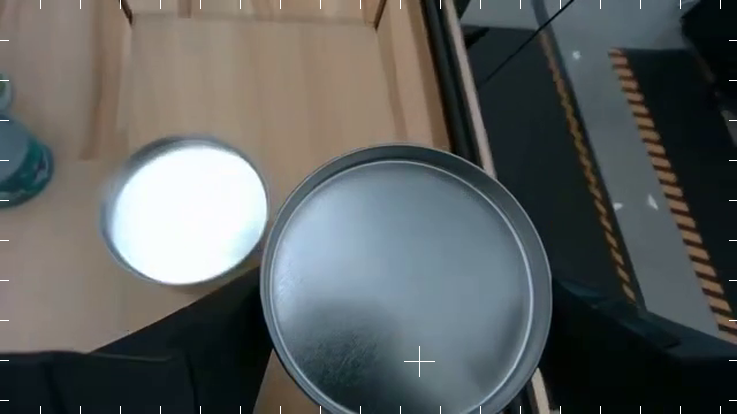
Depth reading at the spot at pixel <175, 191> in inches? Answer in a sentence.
Judging by eye, the spot at pixel <175, 191> is 6.6 in from the camera.
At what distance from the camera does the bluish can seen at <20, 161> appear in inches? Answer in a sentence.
Measured from the camera, the bluish can seen at <20, 161> is 9.9 in away.
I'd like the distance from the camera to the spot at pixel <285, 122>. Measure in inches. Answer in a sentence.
In camera coordinates, the spot at pixel <285, 122> has a depth of 11.3 in.
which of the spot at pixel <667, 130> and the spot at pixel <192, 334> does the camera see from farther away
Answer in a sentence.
Depth comparison of the spot at pixel <667, 130> and the spot at pixel <192, 334>: the farther is the spot at pixel <667, 130>.
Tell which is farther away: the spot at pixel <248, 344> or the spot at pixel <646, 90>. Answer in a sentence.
Out of the spot at pixel <248, 344> and the spot at pixel <646, 90>, the one further from the camera is the spot at pixel <646, 90>.
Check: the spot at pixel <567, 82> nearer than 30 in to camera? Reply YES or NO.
NO
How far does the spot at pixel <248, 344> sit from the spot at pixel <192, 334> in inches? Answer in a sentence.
The actual distance between the spot at pixel <192, 334> and the spot at pixel <248, 344> is close to 0.7 in.
